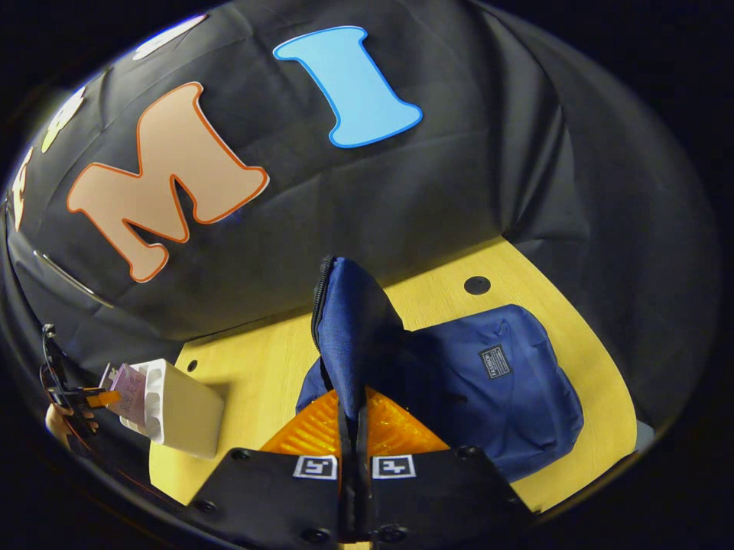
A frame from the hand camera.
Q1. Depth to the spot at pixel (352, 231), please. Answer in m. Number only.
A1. 0.452

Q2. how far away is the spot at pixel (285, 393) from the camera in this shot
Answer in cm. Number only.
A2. 41.6

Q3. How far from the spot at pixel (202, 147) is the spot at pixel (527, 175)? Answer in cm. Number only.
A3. 61.5

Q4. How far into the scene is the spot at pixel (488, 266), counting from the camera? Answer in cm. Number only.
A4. 49.9

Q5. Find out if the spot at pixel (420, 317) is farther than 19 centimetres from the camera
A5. yes

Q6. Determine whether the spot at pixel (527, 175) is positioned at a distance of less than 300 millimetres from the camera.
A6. no

